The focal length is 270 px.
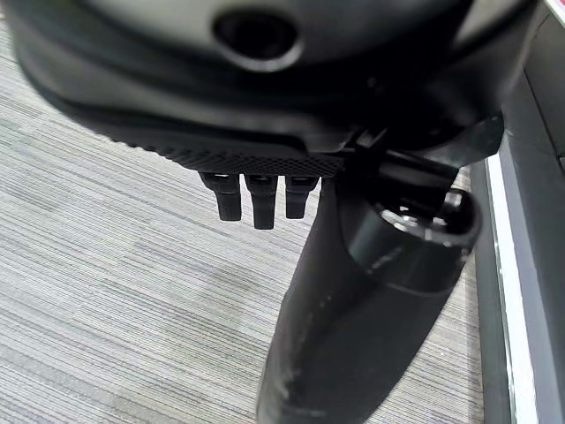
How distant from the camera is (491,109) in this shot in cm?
6.1

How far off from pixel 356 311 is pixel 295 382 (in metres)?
0.045

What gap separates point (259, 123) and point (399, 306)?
0.063 meters

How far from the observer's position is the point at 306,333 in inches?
3.82

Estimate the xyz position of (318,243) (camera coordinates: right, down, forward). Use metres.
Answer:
(0.008, 0.007, 0.091)

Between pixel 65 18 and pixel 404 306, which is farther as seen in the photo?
pixel 404 306

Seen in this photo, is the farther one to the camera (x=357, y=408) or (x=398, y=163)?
(x=357, y=408)

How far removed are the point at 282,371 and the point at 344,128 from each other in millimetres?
96

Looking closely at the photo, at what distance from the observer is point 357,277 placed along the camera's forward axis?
79 millimetres

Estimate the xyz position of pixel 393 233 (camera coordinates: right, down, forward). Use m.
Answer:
(0.026, 0.003, 0.072)

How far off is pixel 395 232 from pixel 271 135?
41mm

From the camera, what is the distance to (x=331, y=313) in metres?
0.088

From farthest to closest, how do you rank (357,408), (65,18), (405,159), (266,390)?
(266,390)
(357,408)
(405,159)
(65,18)

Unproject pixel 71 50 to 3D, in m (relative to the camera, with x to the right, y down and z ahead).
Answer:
(-0.040, -0.031, 0.047)

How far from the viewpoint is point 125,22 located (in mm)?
44

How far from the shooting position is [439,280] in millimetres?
74

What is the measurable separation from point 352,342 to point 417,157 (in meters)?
0.061

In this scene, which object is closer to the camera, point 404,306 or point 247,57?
point 247,57

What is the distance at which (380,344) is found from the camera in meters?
0.086

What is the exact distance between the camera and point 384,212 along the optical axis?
0.073 metres

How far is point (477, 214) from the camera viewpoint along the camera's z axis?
75 millimetres

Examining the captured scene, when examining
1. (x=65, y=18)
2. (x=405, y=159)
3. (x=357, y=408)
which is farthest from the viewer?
(x=357, y=408)
